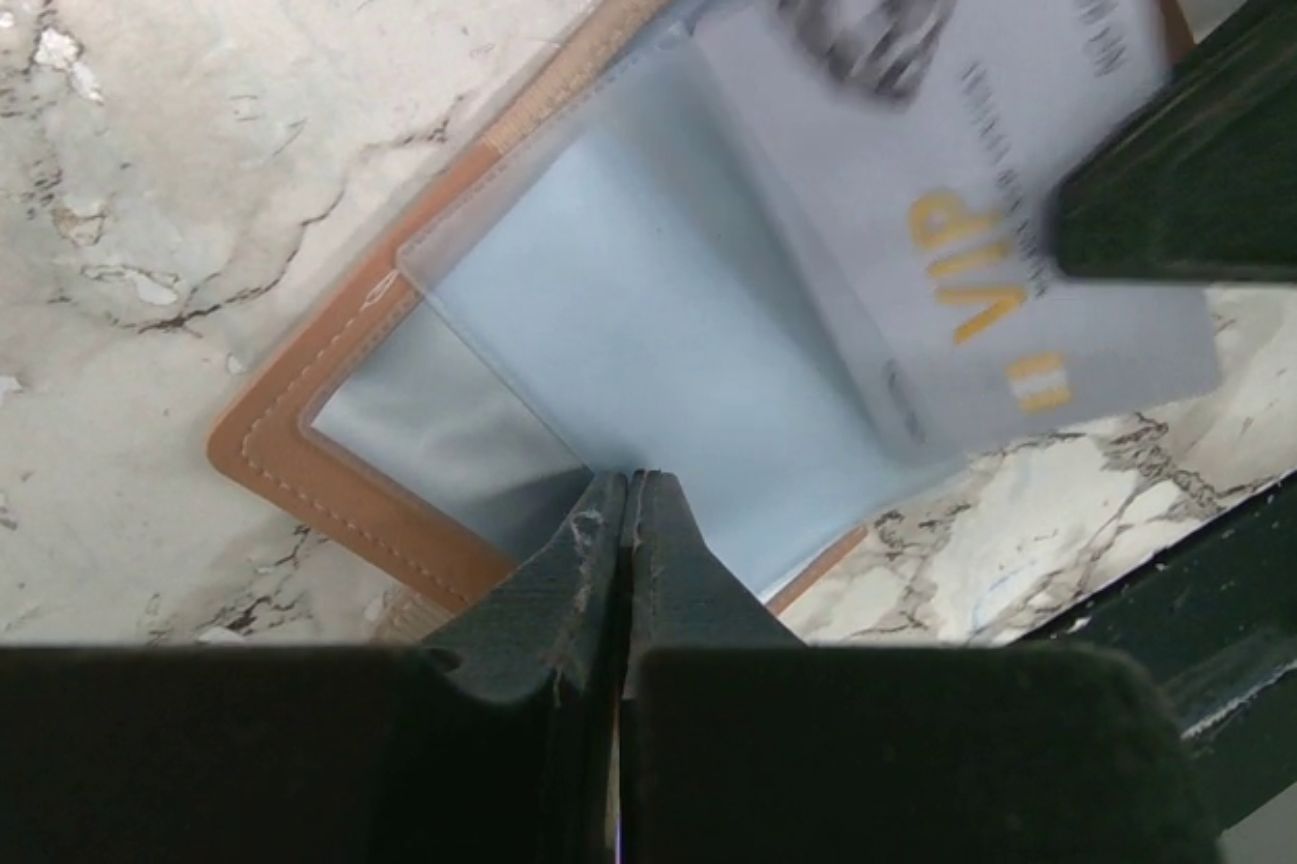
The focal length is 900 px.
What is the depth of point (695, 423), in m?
0.149
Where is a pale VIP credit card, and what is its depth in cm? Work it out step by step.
Pixel: (943, 56)
Edges: (765, 203), (1132, 110)
Size in the image = √((1132 − 765)² + (203 − 110)²) = 379 px
Real size ≈ 5.2 cm
Distance = focal length × real size / size in the image = 900 × 5.2 / 379 = 12.3 cm
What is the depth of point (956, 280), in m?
0.138
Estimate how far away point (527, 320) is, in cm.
13.5
